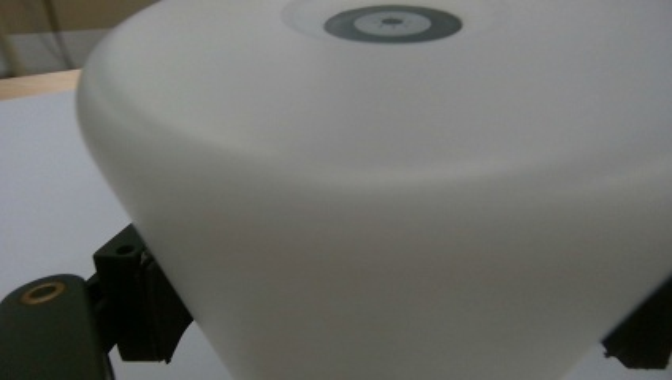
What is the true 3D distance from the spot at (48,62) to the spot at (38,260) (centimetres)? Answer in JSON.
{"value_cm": 155.4}

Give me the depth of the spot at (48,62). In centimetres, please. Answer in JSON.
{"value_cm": 130.3}

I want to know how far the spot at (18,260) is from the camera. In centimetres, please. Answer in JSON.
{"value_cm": 18.0}

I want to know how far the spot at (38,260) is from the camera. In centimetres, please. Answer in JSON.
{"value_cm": 18.2}

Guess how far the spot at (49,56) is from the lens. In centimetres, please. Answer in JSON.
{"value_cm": 128.2}

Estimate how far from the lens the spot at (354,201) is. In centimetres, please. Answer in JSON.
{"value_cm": 3.8}

